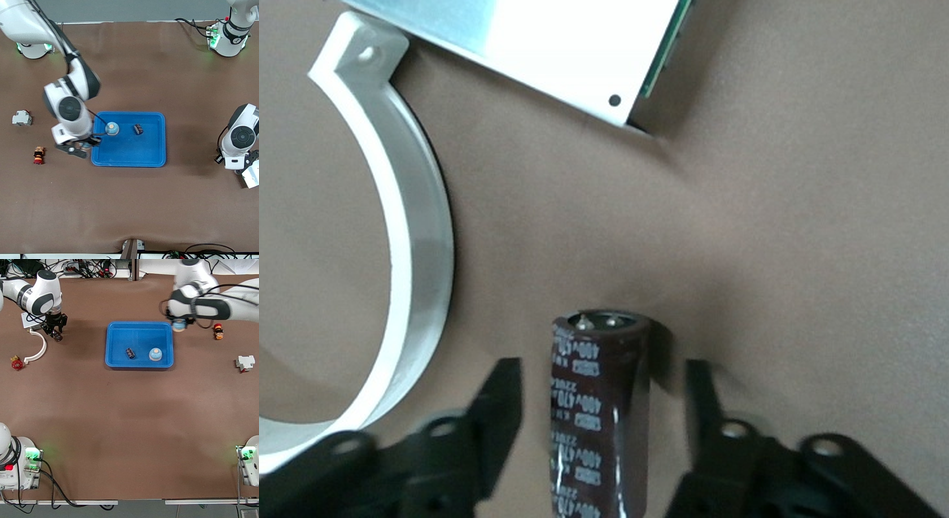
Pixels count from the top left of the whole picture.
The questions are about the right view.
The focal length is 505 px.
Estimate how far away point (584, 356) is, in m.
0.14
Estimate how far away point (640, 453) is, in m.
0.15
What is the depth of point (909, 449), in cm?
14.9
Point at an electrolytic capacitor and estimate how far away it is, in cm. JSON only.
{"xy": [598, 408], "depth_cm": 14.2}
